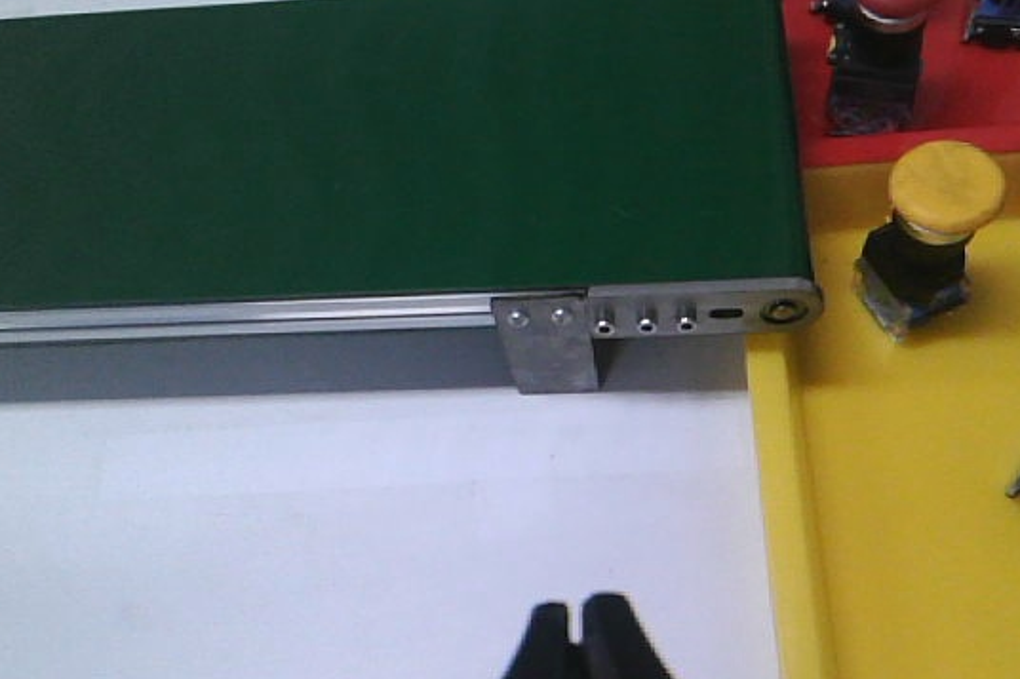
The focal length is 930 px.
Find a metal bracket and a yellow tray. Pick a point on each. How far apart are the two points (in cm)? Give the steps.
Metal bracket: at (550, 333), depth ≈ 33.9 cm
Yellow tray: at (986, 666), depth ≈ 31.7 cm
Difference across the image ≈ 18.8 cm
Depth difference = 33.9 − 31.7 = 2.2 cm
Straight-line distance = √(difference across the image² + depth difference²) = √(18.8² + 2.2²) = 18.9 cm
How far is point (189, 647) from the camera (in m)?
0.351
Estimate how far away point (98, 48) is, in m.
0.398
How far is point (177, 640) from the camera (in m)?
0.353
